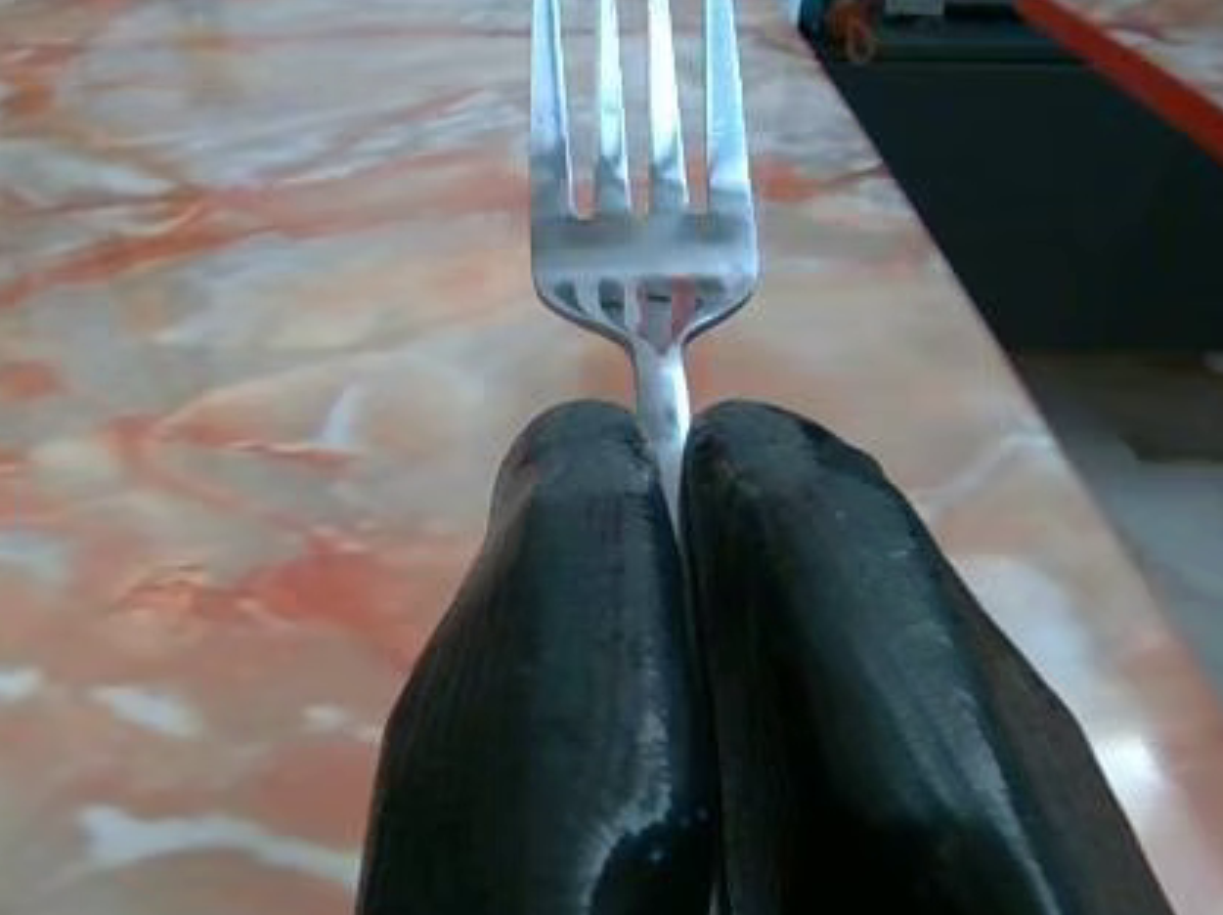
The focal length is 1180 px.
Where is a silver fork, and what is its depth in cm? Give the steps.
Location: (649, 280)
Edge pixels: (532, 217), (752, 217)
Apparent span = 752 − 532 = 220 px
Physical span ≈ 2.4 cm
Distance = focal length × physical span / apparent span = 1180 × 2.4 / 220 = 12.9 cm
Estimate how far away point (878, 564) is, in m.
0.068
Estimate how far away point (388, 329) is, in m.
0.363
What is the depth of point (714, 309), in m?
0.120
